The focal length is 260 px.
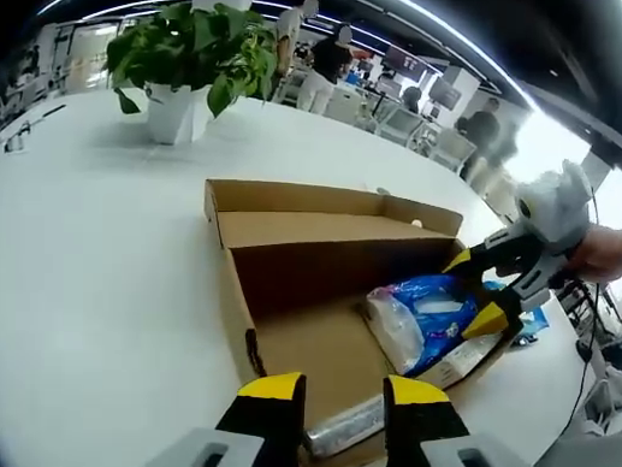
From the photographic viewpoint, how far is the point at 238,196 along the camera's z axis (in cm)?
30.6

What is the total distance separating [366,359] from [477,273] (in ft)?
0.584

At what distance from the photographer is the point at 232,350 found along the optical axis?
0.199 m

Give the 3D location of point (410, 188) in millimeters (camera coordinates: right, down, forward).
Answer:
(270, -129, 651)

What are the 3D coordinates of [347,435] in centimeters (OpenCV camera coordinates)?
(2.1, 14.5, 13.9)

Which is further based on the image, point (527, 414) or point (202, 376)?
point (527, 414)

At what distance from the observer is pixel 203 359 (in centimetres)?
18.3

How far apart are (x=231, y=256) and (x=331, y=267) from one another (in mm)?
103

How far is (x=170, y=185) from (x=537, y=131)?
5.377 meters

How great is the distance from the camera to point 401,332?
0.740 ft

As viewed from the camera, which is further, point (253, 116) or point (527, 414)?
point (253, 116)

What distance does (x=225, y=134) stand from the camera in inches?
21.22

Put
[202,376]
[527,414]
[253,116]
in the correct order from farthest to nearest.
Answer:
[253,116] > [527,414] > [202,376]

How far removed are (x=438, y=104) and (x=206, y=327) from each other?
3.789 m

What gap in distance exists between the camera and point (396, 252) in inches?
10.22

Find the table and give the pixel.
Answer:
(81, 259)

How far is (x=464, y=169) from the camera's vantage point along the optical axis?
2702 millimetres

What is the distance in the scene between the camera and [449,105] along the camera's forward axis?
2858 mm
